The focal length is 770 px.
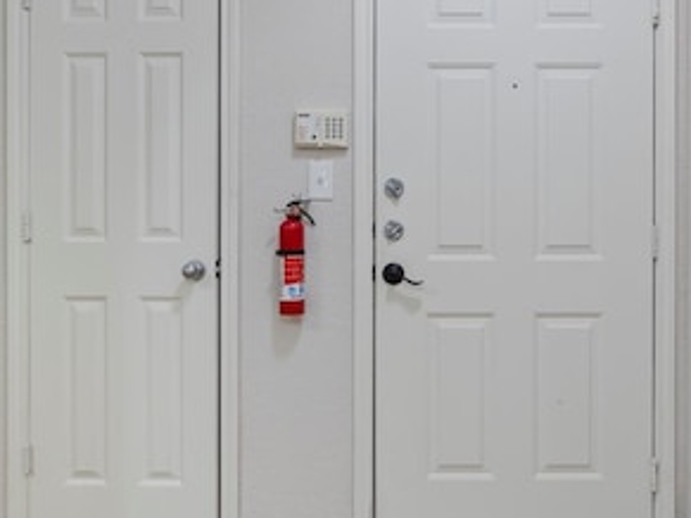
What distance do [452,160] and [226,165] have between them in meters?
0.73

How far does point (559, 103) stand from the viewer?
2.45m

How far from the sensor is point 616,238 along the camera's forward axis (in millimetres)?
2434

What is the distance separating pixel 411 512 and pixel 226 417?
0.68 metres

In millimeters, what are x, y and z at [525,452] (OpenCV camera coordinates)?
(602, 641, 2514)

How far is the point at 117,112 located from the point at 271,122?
1.64 ft

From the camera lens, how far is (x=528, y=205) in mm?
2488

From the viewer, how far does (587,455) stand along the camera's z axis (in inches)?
97.6

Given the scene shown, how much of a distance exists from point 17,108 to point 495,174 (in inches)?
61.7

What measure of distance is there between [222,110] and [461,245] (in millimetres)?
897

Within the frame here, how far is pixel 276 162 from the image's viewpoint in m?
2.61

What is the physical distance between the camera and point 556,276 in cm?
248

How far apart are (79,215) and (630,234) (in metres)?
1.81

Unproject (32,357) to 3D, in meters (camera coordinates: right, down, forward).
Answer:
(-1.00, 0.32, 2.78)

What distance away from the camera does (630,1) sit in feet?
7.85

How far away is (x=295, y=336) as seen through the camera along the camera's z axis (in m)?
2.62

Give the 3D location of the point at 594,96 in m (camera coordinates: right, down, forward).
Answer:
(0.82, -0.54, 2.43)

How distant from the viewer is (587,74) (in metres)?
2.43
